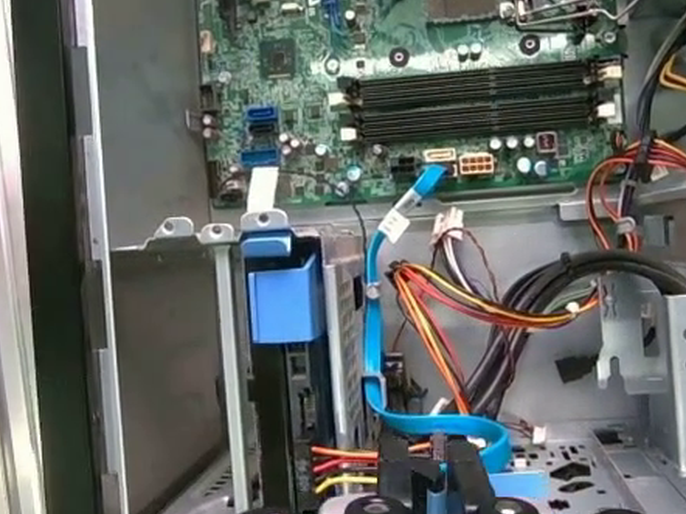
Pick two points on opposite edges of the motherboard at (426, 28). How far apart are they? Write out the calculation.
Actual size ~ 24.5 cm
Endpoints: (199, 28), (620, 28)
Apparent size = 620 - 199 = 421 px
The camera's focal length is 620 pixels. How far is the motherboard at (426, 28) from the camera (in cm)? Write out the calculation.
Distance = focal length * actual size / apparent size = 620 * 24.5 / 421 = 36.1 cm
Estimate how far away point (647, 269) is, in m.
0.272
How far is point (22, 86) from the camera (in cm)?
21.2
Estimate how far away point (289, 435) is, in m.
0.225
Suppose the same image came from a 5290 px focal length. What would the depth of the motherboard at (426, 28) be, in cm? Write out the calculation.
Distance = focal length * actual size / apparent size = 5290 * 24.5 / 421 = 307.9 cm
